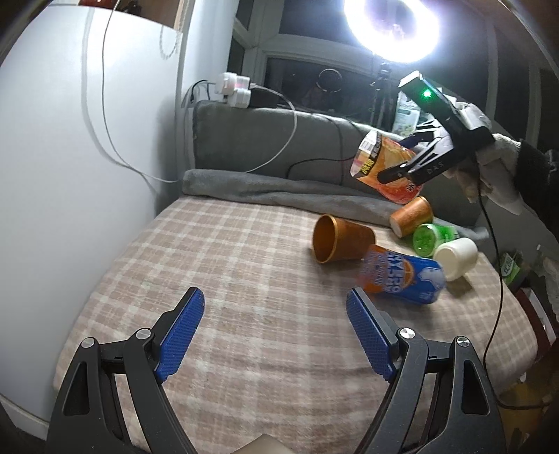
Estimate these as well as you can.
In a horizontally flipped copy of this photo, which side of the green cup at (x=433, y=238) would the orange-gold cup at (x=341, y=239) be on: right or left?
right
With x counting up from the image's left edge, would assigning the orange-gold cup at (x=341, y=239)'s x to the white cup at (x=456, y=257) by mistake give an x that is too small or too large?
too small
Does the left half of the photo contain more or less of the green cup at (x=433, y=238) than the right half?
less
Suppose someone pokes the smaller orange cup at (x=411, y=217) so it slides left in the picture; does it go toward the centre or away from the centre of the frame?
toward the centre
